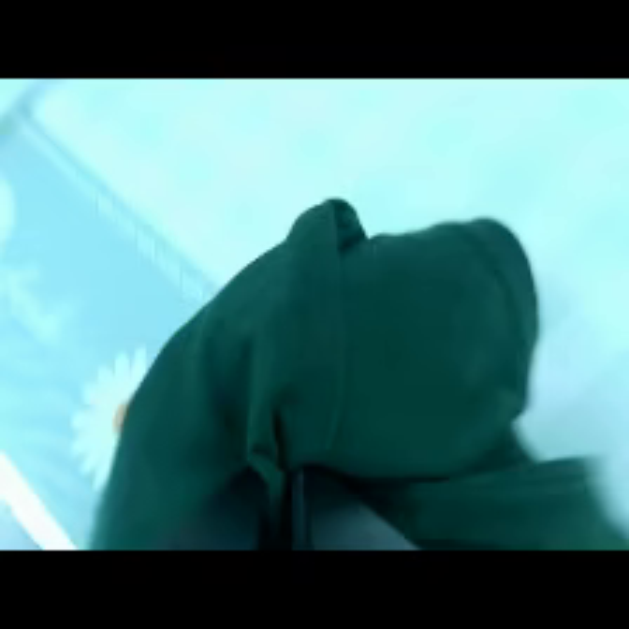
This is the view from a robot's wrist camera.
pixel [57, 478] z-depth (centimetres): 55
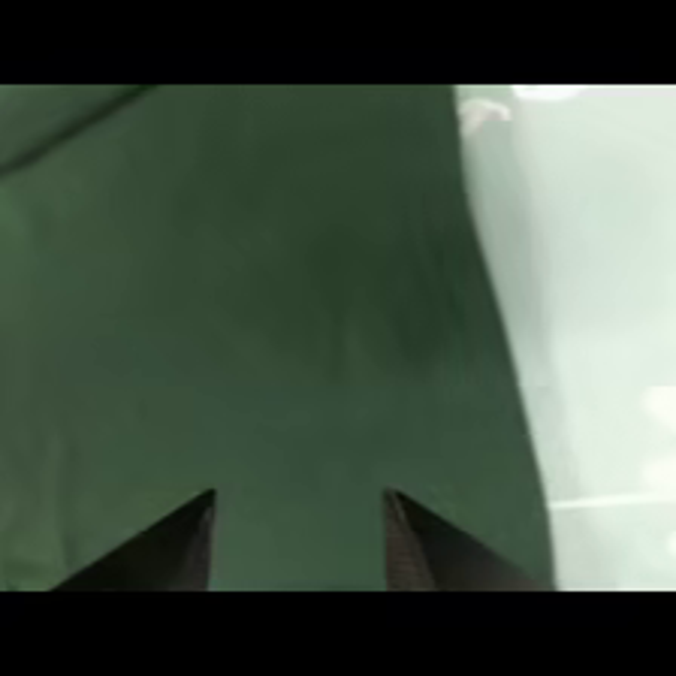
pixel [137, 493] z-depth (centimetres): 32
